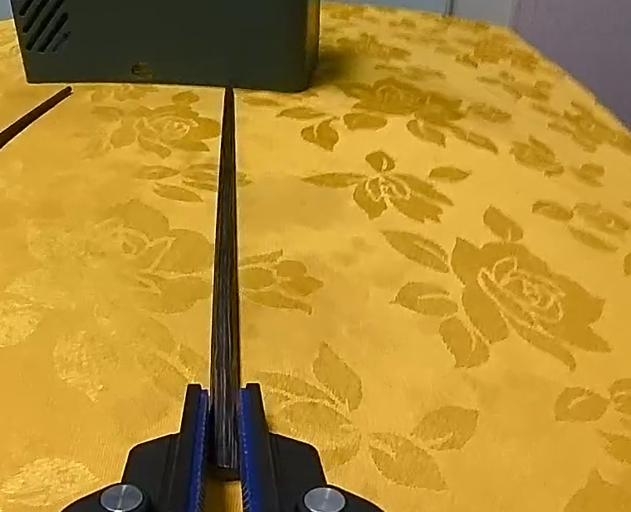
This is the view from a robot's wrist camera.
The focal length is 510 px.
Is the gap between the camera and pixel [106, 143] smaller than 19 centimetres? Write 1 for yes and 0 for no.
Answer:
0
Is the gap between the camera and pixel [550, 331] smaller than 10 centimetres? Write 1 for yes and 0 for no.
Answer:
0
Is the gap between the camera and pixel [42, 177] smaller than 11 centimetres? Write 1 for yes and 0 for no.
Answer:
0
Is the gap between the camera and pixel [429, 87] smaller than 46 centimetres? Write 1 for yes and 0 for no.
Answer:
1
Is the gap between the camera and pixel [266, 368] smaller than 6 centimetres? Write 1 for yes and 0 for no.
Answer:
0
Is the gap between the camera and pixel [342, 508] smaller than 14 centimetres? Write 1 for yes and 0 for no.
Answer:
1
